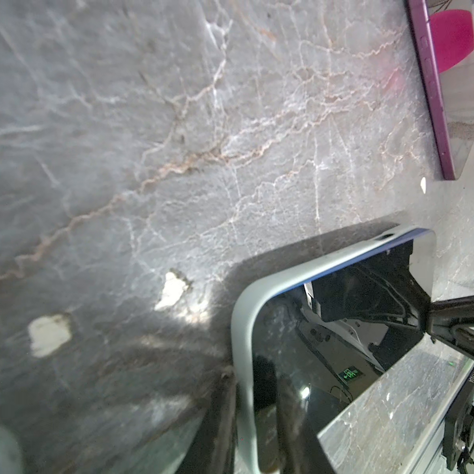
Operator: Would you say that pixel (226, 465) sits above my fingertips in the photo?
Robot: no
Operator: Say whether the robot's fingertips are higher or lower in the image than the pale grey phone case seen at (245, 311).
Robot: lower
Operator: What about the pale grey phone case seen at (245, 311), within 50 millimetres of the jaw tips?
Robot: yes
